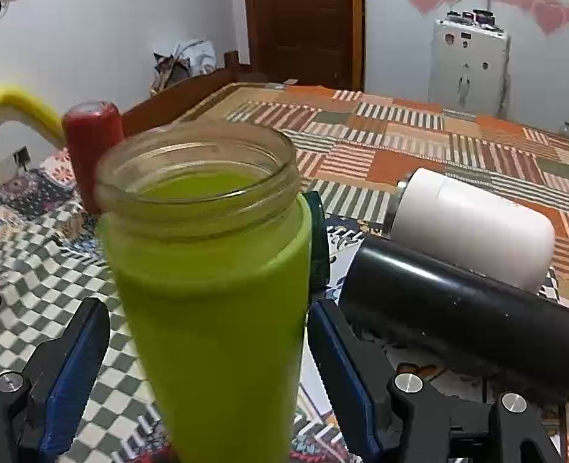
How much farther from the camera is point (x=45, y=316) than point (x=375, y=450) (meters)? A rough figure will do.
0.20
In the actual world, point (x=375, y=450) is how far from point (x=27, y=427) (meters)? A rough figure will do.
0.07
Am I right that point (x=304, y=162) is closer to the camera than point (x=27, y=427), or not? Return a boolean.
False
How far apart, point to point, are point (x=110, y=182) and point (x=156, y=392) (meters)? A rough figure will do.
0.08
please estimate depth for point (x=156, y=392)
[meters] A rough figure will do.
0.12
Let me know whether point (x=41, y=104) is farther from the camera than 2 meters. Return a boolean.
False
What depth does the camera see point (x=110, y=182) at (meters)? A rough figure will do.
0.09
